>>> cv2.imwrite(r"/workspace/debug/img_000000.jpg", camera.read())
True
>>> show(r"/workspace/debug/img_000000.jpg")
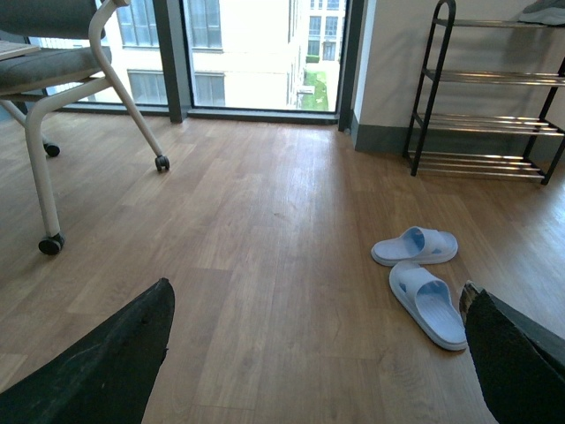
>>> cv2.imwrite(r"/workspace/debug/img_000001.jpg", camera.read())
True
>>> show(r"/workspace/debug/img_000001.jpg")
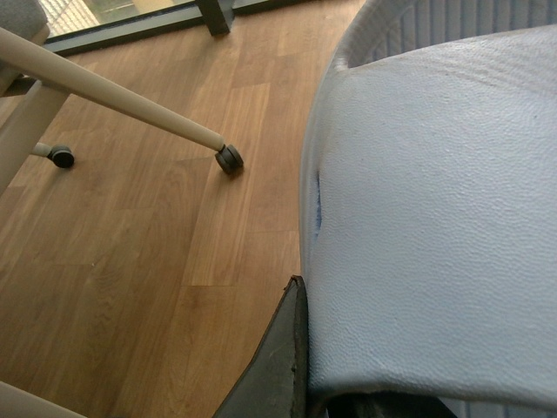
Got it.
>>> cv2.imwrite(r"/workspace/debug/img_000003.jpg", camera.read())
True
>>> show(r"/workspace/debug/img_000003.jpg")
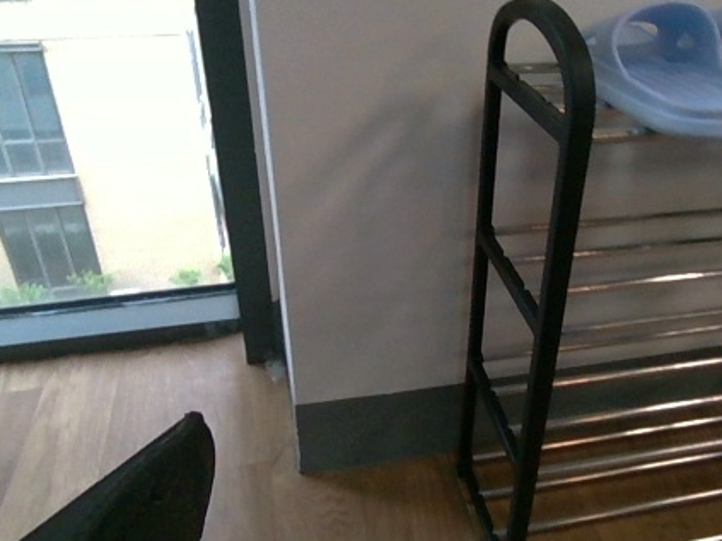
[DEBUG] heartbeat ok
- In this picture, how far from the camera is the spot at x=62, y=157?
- Roughly 1.088 m
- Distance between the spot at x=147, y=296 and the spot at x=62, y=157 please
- Roughly 0.260 m
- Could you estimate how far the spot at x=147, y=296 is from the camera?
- Roughly 1.200 m
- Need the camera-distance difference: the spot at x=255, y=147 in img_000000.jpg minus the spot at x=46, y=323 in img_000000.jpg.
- Roughly 0.824 m
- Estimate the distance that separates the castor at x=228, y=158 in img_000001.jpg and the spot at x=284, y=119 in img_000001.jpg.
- Roughly 0.160 m
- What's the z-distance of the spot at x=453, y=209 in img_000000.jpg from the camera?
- Roughly 1.111 m
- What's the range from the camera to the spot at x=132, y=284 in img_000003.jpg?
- Roughly 1.203 m
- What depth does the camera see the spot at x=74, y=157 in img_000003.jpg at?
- Roughly 1.090 m
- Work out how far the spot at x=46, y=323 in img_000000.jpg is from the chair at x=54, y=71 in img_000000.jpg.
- Roughly 0.606 m
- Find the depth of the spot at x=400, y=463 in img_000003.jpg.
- Roughly 0.875 m
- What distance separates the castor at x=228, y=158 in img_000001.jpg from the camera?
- Roughly 0.693 m
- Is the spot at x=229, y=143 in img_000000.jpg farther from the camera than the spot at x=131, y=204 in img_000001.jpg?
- Yes
